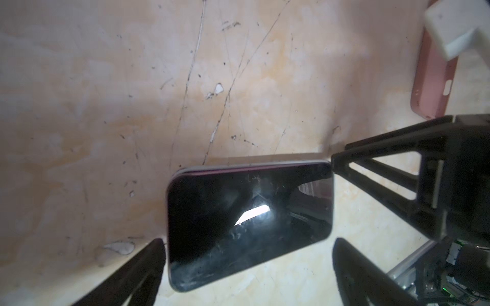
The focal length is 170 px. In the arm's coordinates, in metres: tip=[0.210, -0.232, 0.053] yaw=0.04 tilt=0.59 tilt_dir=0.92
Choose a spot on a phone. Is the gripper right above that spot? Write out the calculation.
Phone: pixel (249, 219)
Spot straight below the gripper: (229, 226)
Error right in the image ≈ 0.016 m
Error up in the image ≈ 0.001 m
Image right, in the arm's axes = (cos(yaw), sin(yaw)) = (cos(0.04), sin(0.04)) = (0.999, 0.040)
Image up, in the arm's axes = (-sin(yaw), cos(yaw)) = (-0.040, 0.999)
Move = error right × image right + error up × image up = 0.016 × (0.999, 0.040) + 0.001 × (-0.040, 0.999) = (0.016, 0.002) m
Goal = tip + move = (0.210, -0.232) + (0.016, 0.002) = (0.226, -0.230) m
Distance to move = √(0.016² + 0.002²) = 0.016 m
Lined up (within 0.02 m)? 0.016 < 0.02, so yes
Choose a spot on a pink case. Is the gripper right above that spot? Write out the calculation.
Pink case: pixel (432, 79)
Spot straight below the gripper: (229, 226)
Error right in the image ≈ 0.293 m
Error up in the image ≈ 0.139 m
Image right, in the arm's axes = (cos(yaw), sin(yaw)) = (cos(0.04), sin(0.04)) = (0.999, 0.040)
Image up, in the arm's axes = (-sin(yaw), cos(yaw)) = (-0.040, 0.999)
Move = error right × image right + error up × image up = 0.293 × (0.999, 0.040) + 0.139 × (-0.040, 0.999) = (0.287, 0.151) m
Goal = tip + move = (0.210, -0.232) + (0.287, 0.151) = (0.497, -0.081) m
Distance to move = √(0.287² + 0.151²) = 0.324 m
Lined up (within 0.02 m)? 0.324 ≥ 0.02, so no
